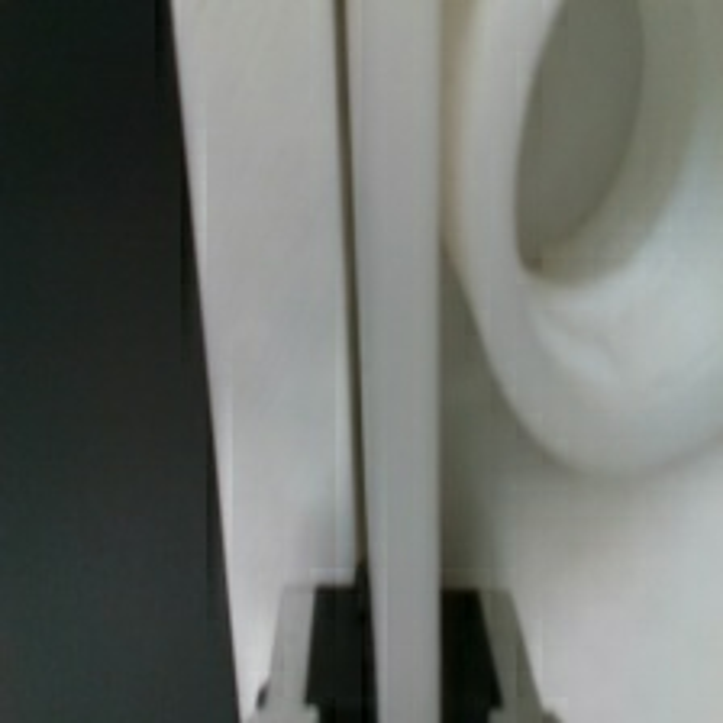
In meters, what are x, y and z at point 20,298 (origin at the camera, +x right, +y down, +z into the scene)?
(-0.068, -0.006, 0.101)

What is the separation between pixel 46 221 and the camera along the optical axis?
9.8 cm

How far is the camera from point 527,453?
0.396ft

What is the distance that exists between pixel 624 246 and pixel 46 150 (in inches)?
4.52

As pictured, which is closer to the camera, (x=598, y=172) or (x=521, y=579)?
(x=598, y=172)

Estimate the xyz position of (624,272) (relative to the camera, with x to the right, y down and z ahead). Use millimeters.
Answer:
(54, -10, 107)

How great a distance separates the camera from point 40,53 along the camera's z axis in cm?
9.2

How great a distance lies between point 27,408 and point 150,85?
0.05m

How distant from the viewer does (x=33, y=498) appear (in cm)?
11.0

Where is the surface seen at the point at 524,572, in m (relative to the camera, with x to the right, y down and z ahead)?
(0.039, 0.030, 0.127)

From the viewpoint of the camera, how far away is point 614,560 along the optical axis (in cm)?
12.6

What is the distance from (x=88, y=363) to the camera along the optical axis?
10.3 centimetres

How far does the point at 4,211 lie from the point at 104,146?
22 mm

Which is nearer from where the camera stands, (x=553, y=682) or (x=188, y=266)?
(x=188, y=266)

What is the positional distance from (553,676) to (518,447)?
0.04 m

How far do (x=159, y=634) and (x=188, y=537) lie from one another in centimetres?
1.6

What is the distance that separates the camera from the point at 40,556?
4.44 inches

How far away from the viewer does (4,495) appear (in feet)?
0.36

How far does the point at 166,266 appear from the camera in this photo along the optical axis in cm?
9.9
